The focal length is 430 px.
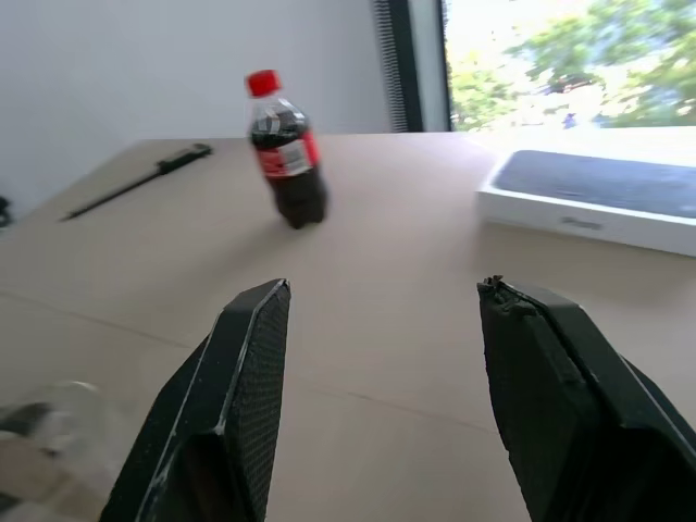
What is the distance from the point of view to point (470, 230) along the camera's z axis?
1.272 feet

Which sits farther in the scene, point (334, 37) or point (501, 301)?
point (334, 37)

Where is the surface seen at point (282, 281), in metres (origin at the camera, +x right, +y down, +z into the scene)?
(-0.013, 0.005, 0.094)

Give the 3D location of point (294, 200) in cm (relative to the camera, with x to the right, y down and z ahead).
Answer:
(-4.8, -5.9, 42.6)

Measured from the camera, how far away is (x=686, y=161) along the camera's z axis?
379mm

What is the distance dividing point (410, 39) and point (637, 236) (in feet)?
1.998

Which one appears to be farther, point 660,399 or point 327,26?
point 327,26

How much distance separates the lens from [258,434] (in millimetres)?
69

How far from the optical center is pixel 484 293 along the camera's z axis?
0.098 m

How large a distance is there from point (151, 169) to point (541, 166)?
579mm

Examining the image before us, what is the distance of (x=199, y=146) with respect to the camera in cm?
70.5

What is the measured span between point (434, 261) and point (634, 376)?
309 mm

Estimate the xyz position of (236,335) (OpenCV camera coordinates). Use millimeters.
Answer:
(-17, 12, 70)

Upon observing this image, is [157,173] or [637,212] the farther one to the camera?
[157,173]

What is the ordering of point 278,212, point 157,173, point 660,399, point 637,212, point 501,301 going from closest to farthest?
point 660,399, point 501,301, point 637,212, point 278,212, point 157,173

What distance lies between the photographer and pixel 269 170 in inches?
16.05

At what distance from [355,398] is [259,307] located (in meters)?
0.222

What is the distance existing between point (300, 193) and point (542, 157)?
23.3cm

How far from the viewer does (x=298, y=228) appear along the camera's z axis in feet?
1.485

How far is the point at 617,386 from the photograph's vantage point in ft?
0.197

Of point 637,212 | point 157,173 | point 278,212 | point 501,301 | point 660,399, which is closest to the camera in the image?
point 660,399

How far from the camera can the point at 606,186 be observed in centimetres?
35.0
